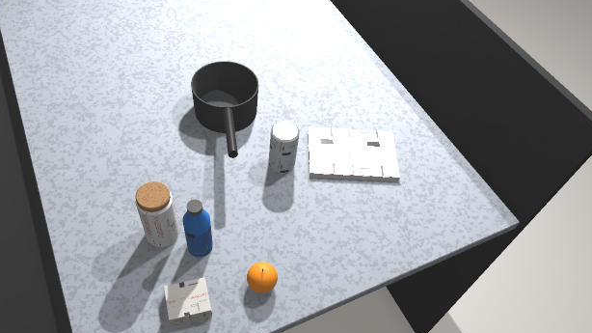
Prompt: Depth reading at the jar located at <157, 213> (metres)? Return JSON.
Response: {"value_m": 0.930}

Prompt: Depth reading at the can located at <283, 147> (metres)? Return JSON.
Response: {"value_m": 1.108}

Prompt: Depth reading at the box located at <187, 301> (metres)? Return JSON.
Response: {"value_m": 0.932}

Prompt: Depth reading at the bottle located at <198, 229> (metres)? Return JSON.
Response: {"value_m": 0.940}

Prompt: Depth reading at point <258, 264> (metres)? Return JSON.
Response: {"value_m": 0.969}

